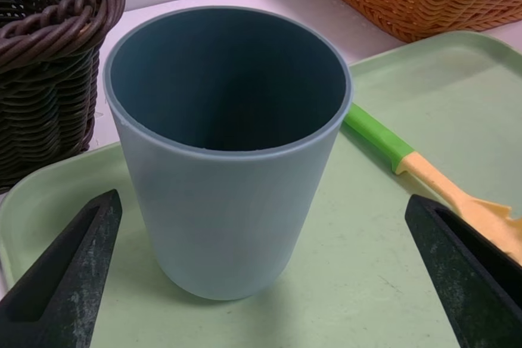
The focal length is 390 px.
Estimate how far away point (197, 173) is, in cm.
9.6
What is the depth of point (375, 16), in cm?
32.5
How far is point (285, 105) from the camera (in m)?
0.143
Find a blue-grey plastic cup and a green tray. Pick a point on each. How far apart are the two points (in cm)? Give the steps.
Blue-grey plastic cup: at (229, 81), depth ≈ 14.6 cm
Green tray: at (335, 347), depth ≈ 16.9 cm
Offset across the image ≈ 11.9 cm
Depth offset = 16.9 - 14.6 = 2.3 cm
Total distance = sqrt(offset across the image^2 + depth offset^2) = sqrt(11.9^2 + 2.3^2) = 12.1 cm
